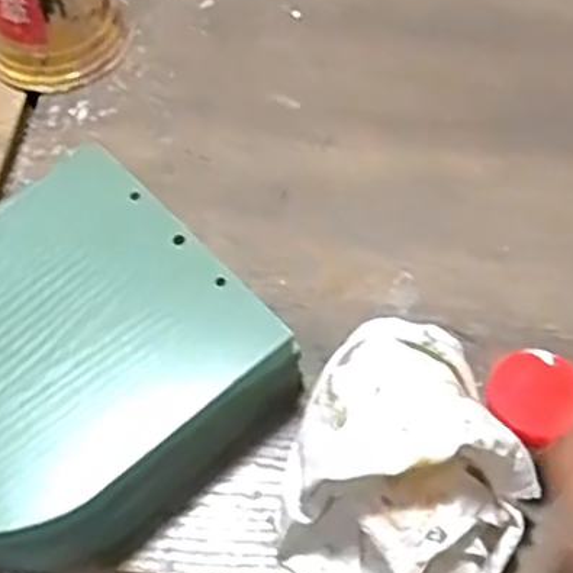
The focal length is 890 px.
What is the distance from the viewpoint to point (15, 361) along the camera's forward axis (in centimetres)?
39.3

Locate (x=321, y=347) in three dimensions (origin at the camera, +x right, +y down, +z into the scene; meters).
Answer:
(0.018, 0.032, 0.463)

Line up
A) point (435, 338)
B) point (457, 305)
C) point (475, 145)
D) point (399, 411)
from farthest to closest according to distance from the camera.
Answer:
point (475, 145) → point (457, 305) → point (435, 338) → point (399, 411)

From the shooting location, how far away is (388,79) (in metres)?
0.548

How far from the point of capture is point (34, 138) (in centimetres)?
53.8

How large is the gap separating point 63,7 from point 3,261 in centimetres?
18.9

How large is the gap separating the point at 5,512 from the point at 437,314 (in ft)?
0.768

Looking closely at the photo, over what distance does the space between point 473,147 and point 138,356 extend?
0.244 meters

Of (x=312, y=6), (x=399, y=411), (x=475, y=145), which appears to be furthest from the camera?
(x=312, y=6)

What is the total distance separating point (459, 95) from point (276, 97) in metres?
0.112

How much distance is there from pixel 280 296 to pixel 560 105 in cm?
21.6

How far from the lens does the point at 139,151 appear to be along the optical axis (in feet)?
1.711

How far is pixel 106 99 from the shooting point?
0.547 m

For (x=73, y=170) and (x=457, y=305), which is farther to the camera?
(x=457, y=305)

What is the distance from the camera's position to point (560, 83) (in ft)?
1.814

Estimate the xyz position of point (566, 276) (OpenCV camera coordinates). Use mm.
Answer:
(152, -5, 481)

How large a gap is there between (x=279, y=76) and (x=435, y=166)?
113mm

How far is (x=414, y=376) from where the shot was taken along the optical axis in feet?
1.235

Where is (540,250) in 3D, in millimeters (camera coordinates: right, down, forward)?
(139, -20, 487)

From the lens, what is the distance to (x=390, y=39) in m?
0.566

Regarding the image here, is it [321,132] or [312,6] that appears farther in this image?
[312,6]

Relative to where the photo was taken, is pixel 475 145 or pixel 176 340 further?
pixel 475 145

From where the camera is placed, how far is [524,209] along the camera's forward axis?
0.502 meters
